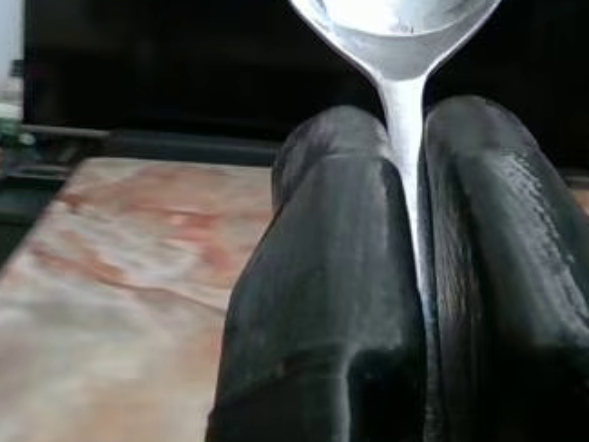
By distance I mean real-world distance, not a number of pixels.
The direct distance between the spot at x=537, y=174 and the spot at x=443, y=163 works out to 10 mm.
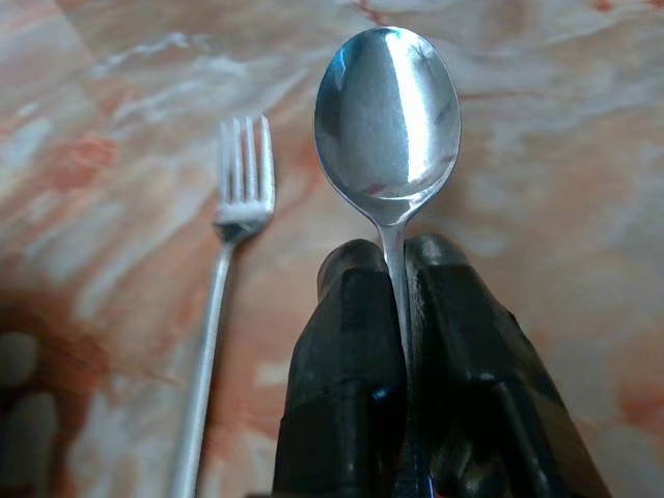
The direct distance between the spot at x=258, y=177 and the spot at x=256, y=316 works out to 65 mm.
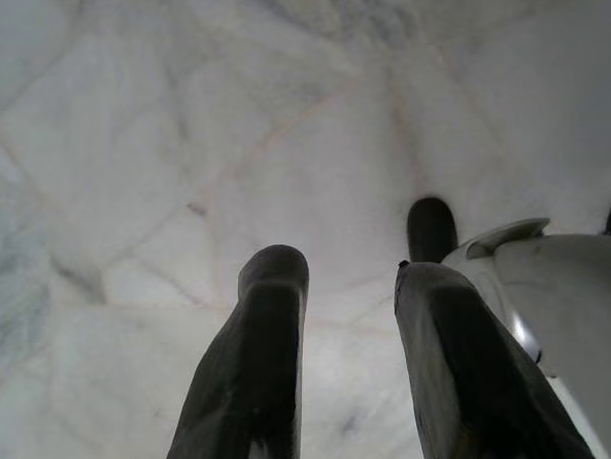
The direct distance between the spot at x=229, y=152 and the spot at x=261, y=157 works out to 52 mm.
